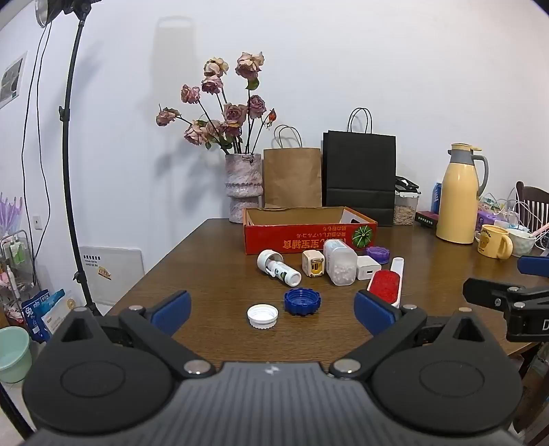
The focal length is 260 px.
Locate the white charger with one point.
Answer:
(367, 268)

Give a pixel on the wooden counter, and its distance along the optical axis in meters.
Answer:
[213, 281], 0.460 meters

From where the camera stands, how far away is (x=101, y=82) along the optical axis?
2.790 ft

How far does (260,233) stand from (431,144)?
33.23 inches

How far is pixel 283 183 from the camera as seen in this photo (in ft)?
2.936

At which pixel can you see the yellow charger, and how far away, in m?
[313,263], 0.470 m

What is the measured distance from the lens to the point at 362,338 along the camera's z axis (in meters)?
0.296

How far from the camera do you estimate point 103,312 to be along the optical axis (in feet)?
3.776

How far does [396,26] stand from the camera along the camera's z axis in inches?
29.59

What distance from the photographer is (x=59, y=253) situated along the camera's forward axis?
42.43 inches

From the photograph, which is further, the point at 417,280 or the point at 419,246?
the point at 419,246

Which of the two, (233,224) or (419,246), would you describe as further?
(233,224)

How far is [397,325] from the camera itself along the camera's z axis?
0.078 metres

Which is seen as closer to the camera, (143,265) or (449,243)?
(449,243)

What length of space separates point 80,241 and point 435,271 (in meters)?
1.479

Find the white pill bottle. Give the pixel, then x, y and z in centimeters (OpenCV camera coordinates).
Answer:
(279, 269), at (1.0, 7.3, 45.6)

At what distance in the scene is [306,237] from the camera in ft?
1.943

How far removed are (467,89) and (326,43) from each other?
27.56 inches

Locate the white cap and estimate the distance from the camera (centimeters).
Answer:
[263, 316], 32.6 centimeters

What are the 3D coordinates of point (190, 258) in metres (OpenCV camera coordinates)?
(-0.190, 0.068, 0.565)

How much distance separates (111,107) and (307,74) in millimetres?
857

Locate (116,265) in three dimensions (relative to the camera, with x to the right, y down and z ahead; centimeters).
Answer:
(-75.9, 17.4, 106.6)

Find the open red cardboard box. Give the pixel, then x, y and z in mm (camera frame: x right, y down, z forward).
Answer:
[309, 237], at (84, 19, 593)
